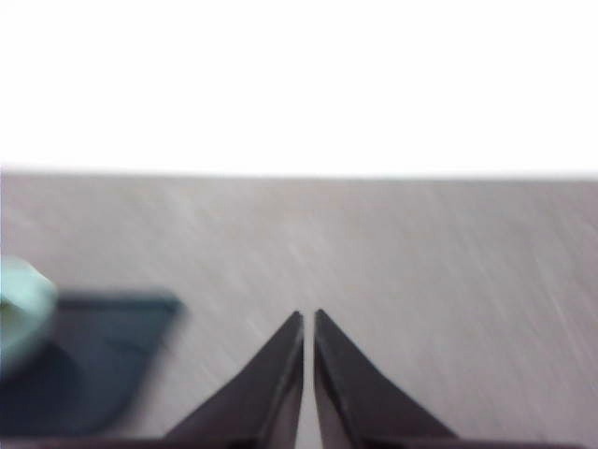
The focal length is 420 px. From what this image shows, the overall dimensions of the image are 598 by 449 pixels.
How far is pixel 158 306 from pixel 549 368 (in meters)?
0.363

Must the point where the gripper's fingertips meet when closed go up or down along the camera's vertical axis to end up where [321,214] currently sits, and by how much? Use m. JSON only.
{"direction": "up", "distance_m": 0.043}

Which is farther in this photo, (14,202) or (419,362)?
(14,202)

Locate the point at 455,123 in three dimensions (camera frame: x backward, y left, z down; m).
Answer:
(-0.670, -0.236, -0.158)

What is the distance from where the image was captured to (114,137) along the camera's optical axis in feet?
2.383

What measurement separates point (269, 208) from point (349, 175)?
0.556 ft

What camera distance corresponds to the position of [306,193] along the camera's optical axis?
0.689 meters

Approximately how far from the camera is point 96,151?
0.741 m

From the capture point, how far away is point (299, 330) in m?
0.108

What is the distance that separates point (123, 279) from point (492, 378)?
0.385 metres

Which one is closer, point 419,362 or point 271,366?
point 271,366

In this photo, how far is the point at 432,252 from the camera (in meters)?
0.524

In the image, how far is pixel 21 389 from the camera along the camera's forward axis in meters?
0.333

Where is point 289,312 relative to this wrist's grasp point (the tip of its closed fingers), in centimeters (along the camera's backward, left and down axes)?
(-29.8, 1.8, 6.0)

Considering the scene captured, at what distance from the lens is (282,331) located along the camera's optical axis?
10.7 centimetres

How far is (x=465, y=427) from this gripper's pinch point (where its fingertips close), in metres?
0.249

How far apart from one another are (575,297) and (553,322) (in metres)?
0.058

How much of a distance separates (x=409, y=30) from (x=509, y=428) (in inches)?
20.42

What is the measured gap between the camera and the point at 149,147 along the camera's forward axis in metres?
0.733

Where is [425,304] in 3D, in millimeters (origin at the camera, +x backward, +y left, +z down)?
(-434, -122, 83)

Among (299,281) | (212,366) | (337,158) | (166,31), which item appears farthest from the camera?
(337,158)

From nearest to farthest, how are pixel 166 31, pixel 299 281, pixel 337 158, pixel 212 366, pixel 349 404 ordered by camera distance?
1. pixel 349 404
2. pixel 212 366
3. pixel 299 281
4. pixel 166 31
5. pixel 337 158

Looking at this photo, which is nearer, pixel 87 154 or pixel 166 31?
pixel 166 31

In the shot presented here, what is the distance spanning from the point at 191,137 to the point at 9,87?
0.302 m

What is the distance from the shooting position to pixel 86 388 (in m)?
0.334

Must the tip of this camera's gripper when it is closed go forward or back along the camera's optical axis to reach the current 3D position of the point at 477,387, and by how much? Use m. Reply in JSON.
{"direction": "forward", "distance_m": 0.218}

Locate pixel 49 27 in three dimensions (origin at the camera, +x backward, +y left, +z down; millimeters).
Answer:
(-639, 390, -297)
